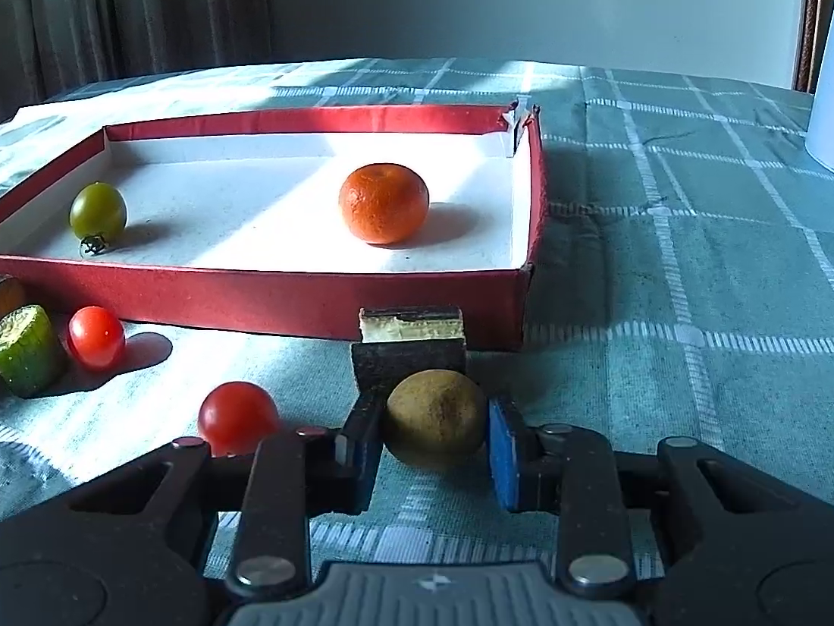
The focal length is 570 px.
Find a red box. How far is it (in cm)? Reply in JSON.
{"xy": [234, 240], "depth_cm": 28.7}
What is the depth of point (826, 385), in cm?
17.8
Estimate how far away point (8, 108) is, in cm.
83.2
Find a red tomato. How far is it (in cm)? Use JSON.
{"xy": [239, 414], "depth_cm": 16.2}
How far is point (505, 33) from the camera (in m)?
1.085
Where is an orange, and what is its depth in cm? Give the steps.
Position in the image: (382, 199)
Endpoints: (339, 204), (428, 204)
Size in the image = 428 − 339 = 89 px
Real size ≈ 4.2 cm
Depth = focal length × real size ÷ size in the image = 570 × 4.2 ÷ 89 = 26.9 cm
